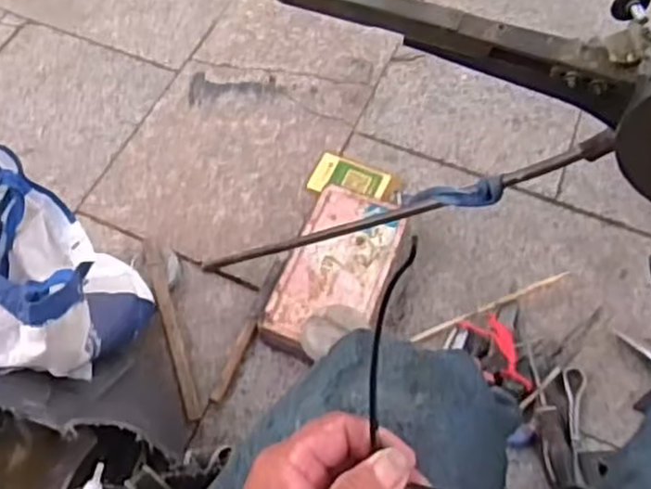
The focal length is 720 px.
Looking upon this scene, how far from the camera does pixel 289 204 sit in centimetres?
97.2

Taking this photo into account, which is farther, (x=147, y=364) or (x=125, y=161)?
(x=125, y=161)

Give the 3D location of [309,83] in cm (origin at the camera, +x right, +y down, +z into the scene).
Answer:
(-2.9, -24.2, 107.1)

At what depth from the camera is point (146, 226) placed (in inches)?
37.02

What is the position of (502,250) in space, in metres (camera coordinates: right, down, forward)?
(0.214, 0.004, 0.948)

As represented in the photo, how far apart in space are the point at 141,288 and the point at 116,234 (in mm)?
132

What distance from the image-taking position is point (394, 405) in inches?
16.29

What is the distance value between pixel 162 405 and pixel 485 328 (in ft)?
1.24

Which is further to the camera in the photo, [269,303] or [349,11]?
[269,303]

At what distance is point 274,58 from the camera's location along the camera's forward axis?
1094mm

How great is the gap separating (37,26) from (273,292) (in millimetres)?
603

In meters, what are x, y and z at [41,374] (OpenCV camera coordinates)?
(-0.252, 0.113, 0.623)

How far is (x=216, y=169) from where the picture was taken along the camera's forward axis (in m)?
0.99

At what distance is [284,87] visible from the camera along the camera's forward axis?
1.06 m

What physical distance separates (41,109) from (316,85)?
410mm

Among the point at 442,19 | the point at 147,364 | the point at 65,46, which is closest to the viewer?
the point at 442,19

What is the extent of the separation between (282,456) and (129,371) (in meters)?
0.46

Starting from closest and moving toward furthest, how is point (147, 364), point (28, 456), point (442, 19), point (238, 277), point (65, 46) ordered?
point (442, 19) → point (28, 456) → point (147, 364) → point (238, 277) → point (65, 46)

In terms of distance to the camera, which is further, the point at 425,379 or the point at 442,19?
the point at 442,19

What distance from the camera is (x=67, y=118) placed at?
1006 millimetres

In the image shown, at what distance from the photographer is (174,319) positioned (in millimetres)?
853

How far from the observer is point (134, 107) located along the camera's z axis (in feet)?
3.37

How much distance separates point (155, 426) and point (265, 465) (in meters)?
0.50
